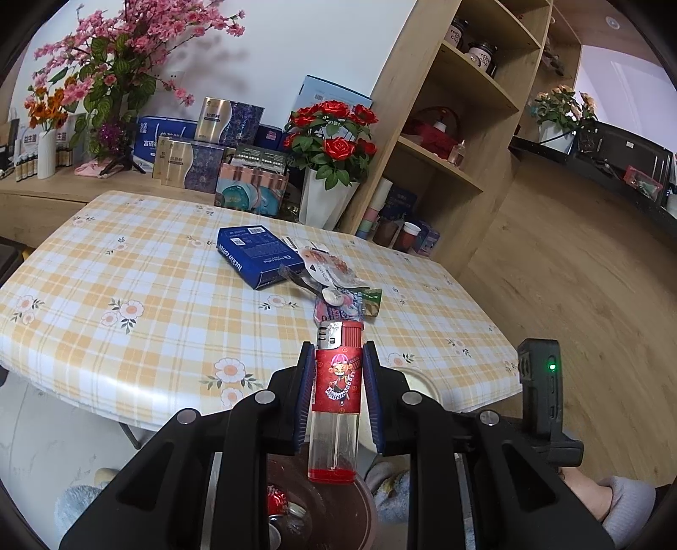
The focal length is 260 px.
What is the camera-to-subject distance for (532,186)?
724 millimetres

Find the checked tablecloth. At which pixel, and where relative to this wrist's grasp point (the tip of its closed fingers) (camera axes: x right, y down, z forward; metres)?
[140,270], offset (-0.329, -0.052, 0.216)

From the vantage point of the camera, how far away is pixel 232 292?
40.6 cm

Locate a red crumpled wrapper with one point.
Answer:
(277, 501)

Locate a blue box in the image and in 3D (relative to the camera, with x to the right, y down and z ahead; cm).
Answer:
(253, 256), at (-14.6, -4.4, 44.3)

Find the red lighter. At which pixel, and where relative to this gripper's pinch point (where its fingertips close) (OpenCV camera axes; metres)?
(336, 395), offset (0.000, 0.014, -0.026)

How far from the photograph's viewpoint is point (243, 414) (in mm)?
66

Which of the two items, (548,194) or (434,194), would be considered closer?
(548,194)

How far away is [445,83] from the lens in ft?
2.563

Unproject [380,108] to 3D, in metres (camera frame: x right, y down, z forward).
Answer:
(0.152, -0.605, 0.761)

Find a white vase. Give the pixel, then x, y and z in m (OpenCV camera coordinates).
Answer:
(328, 203), at (-0.026, -0.236, 0.767)

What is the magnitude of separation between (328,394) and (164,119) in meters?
1.072

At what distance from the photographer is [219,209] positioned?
64.2cm

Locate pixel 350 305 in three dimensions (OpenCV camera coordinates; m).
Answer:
(0.024, 0.043, 0.462)

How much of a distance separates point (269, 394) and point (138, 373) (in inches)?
10.31

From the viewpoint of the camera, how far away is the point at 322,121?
0.606 m

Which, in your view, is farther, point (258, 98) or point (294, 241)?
point (258, 98)

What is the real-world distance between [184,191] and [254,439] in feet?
2.950

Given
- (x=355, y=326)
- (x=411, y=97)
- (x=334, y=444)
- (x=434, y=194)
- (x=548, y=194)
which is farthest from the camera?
(x=434, y=194)

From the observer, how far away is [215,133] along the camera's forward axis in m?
0.705

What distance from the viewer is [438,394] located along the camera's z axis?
0.379m

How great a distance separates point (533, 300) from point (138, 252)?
1.080 metres
